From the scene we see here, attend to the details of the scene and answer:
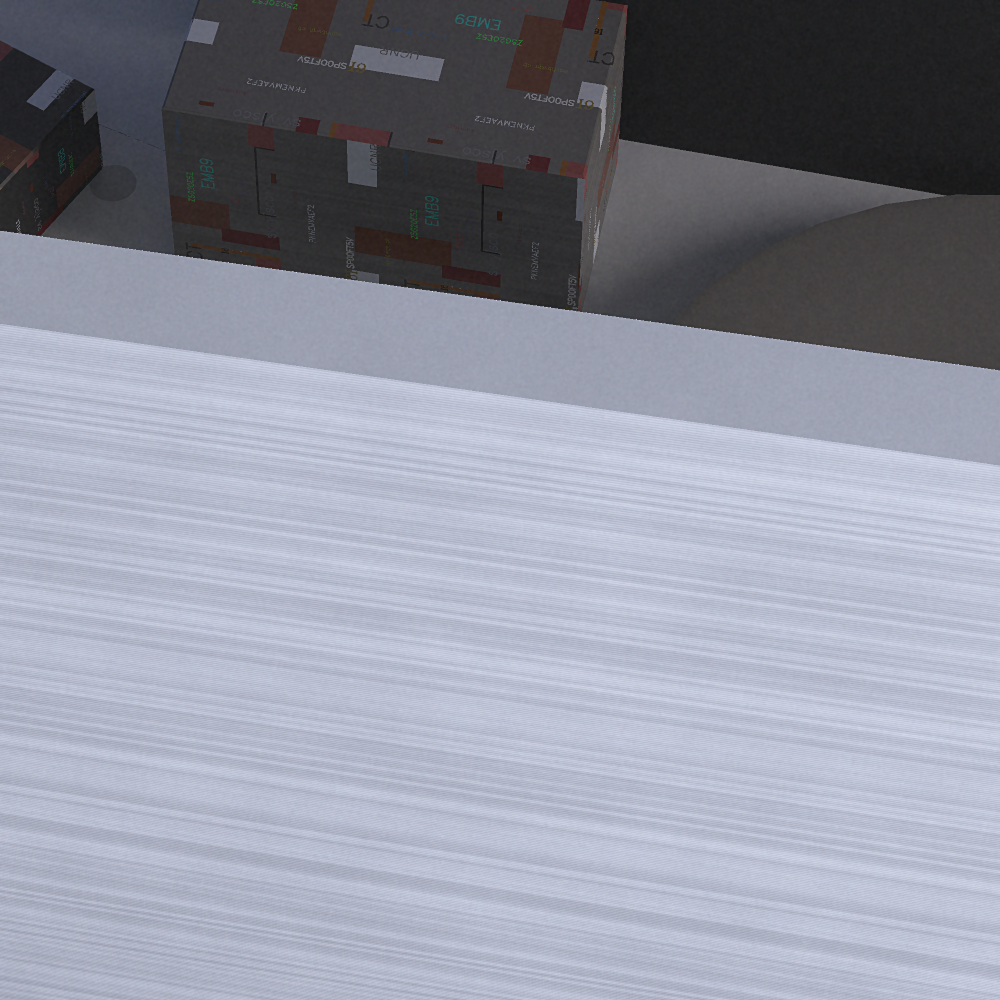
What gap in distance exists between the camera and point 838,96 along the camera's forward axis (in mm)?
1165

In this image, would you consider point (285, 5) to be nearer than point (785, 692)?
No

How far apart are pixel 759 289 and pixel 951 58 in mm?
92

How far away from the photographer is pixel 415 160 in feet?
3.627

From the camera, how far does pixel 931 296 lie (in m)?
1.153

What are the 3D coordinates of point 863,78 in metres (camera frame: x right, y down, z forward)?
(0.113, -0.131, 1.156)

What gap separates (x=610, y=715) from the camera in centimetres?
71.2

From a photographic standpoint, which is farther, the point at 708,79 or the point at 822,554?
the point at 708,79

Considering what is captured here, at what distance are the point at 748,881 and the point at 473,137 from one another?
399 millimetres

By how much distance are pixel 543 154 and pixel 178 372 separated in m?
0.469

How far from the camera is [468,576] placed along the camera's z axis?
681 mm

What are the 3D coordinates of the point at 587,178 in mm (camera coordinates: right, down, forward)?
(26, -96, 1105)

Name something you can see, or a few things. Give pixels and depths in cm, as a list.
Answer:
- box (400,141): 110.3 cm

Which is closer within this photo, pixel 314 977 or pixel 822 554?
pixel 822 554

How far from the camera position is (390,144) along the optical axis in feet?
3.618

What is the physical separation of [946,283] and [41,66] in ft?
0.955

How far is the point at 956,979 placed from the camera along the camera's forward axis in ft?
2.544

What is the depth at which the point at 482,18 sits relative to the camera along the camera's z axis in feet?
3.712
